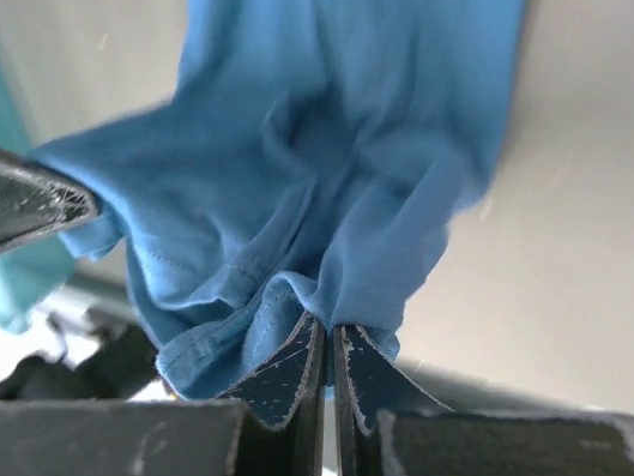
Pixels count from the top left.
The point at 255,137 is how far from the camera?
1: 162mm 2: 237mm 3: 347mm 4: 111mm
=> 2
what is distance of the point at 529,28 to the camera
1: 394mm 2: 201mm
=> 2
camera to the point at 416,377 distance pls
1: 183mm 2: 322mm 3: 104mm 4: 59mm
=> 2
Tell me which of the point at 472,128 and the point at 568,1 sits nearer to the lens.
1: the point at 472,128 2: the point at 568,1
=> 2
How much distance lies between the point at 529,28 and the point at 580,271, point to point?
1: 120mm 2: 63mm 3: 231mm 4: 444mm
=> 1
